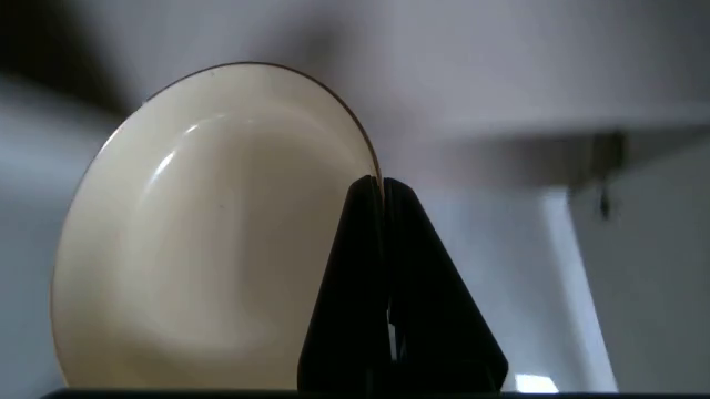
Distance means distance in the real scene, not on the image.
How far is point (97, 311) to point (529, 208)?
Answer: Looks like 615 mm.
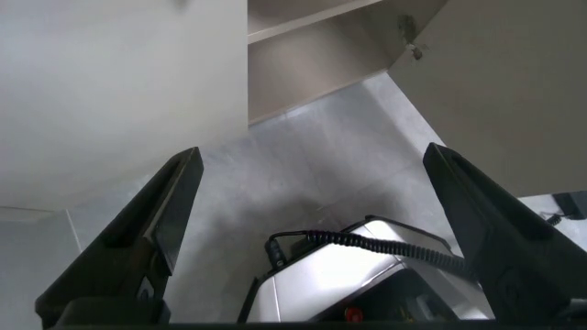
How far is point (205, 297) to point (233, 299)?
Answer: Looks like 65 mm.
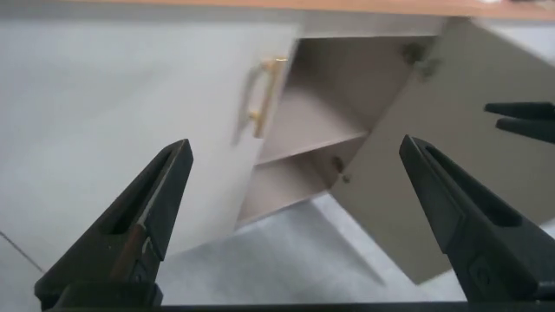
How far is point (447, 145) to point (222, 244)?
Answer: Looks like 657 mm.
